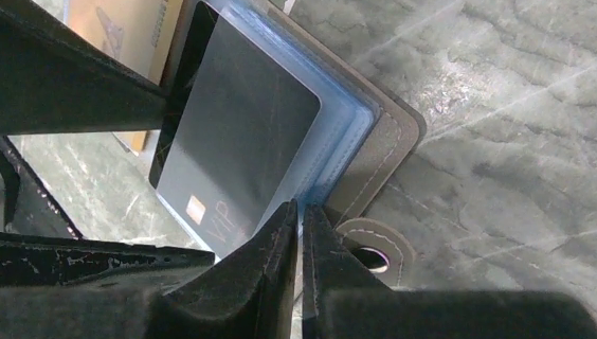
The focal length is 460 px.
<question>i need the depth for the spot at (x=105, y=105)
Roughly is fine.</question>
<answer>Close to 16 cm.</answer>
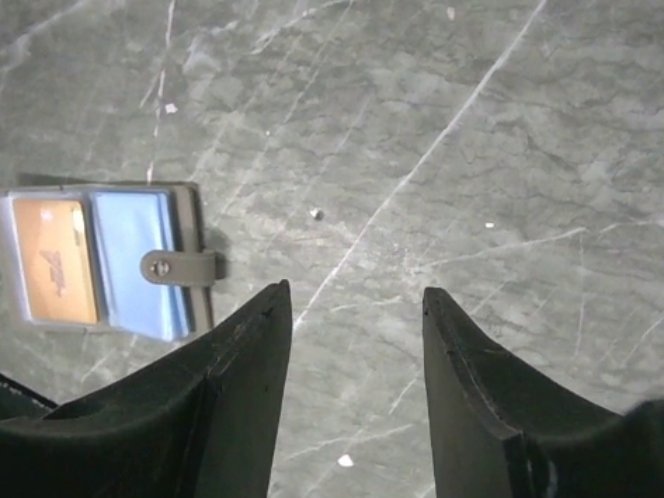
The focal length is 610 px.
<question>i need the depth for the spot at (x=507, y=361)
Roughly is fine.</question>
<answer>Close to 9 cm.</answer>
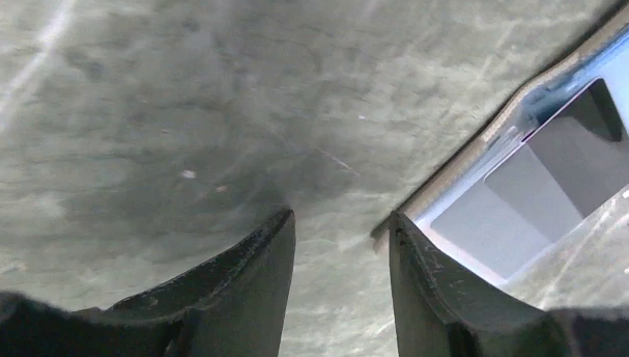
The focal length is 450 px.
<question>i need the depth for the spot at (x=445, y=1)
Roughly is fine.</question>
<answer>Close to 12 cm.</answer>
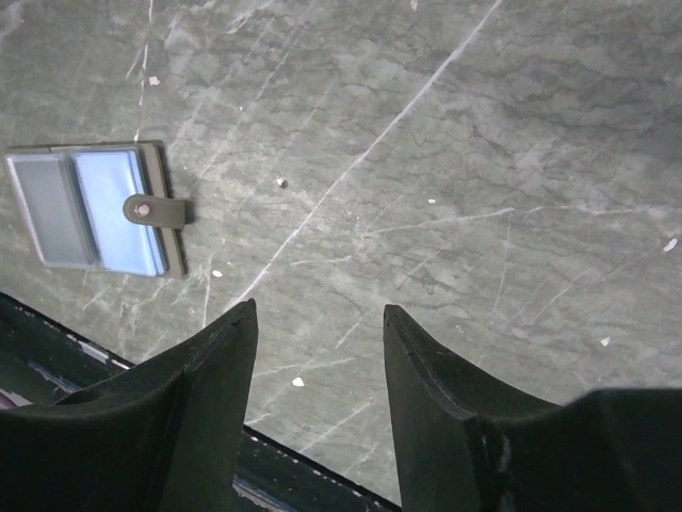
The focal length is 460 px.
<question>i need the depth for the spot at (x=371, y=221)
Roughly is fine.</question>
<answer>Close to 30 cm.</answer>
